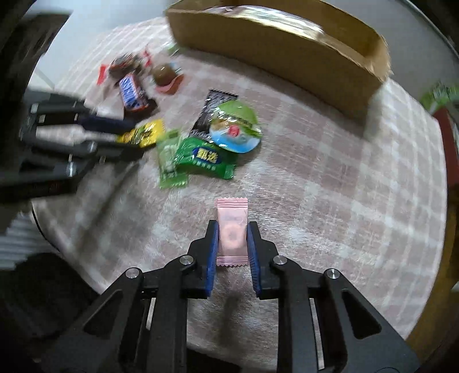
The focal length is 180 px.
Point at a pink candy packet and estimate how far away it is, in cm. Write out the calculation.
Pixel: (231, 229)
Endpoints: (232, 197), (232, 266)
Apparent span = 266 - 197 = 69 px
Actual span ≈ 4.9 cm
Depth = focal length * actual span / apparent span = 180 * 4.9 / 69 = 12.8 cm
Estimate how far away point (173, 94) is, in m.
0.163
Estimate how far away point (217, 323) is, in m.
0.106
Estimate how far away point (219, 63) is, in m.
0.171
